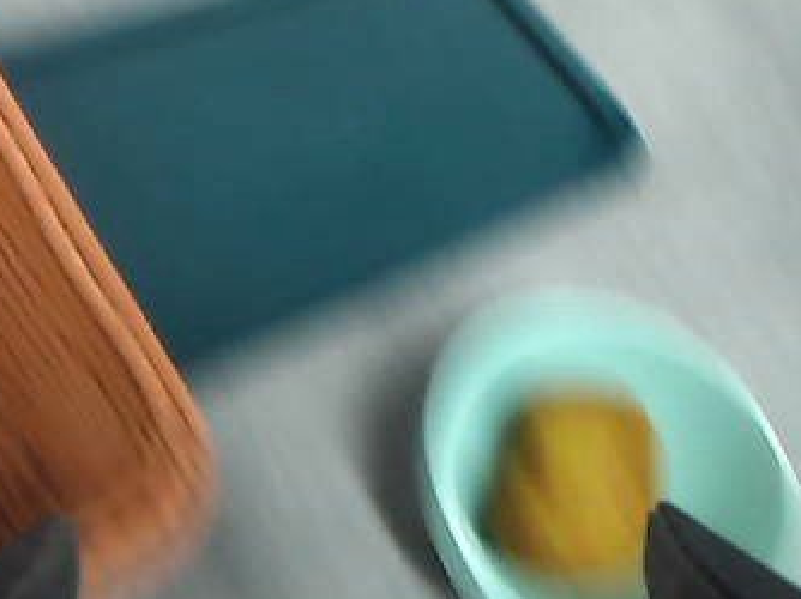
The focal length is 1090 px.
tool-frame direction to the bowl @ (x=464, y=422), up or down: down
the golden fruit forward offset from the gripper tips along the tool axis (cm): 19
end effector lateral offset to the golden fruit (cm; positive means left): -6
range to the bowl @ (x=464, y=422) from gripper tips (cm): 24
